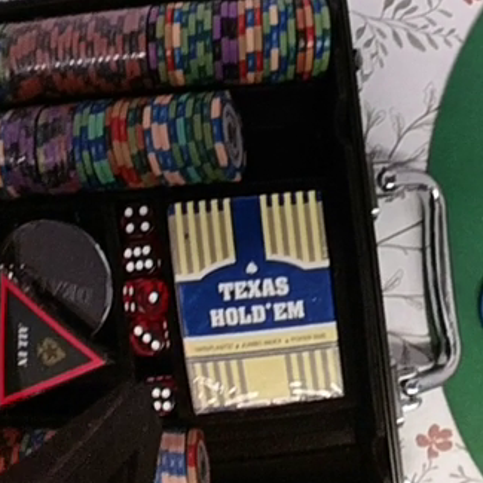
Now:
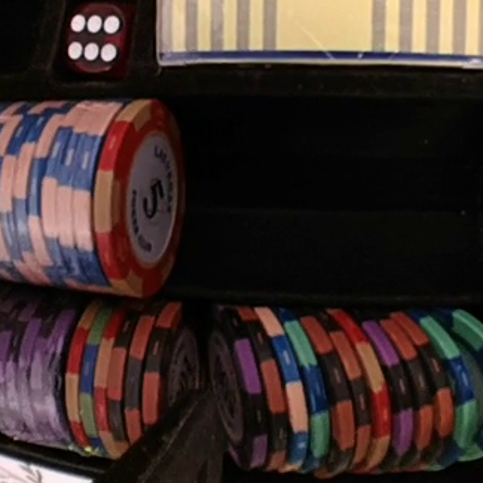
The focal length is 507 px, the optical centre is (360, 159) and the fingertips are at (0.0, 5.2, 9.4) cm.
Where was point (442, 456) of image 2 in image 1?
out of view
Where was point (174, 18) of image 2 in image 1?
[200, 393]
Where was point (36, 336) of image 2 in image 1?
out of view
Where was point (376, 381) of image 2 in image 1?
out of view
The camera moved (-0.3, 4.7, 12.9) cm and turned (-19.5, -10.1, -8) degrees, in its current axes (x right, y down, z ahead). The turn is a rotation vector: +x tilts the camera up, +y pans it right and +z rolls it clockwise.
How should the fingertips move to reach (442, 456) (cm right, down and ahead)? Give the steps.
In image 1: out of view, so can't triangulate
Estimated depth: about 9.2 cm
Right of the camera: about 1.7 cm
Down from the camera: about 6.2 cm
Offset = (right, down, depth) - fingertips = (1.7, 6.2, 9.2) - (0.0, 5.2, 9.4) = (1.7, 1.0, -0.2) cm
Between the fingers? yes
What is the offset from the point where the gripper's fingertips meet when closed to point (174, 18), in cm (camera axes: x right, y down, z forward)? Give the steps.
In image 1: (200, 393)
Lens distortion: too large to triangulate
Estimated depth: about 9.1 cm
Right of the camera: about -3.6 cm
Down from the camera: about -2.7 cm
Offset = (right, down, depth) - fingertips = (-3.6, -2.7, 9.1) - (0.0, 5.2, 9.4) = (-3.6, -7.9, -0.3) cm
Between the fingers? no
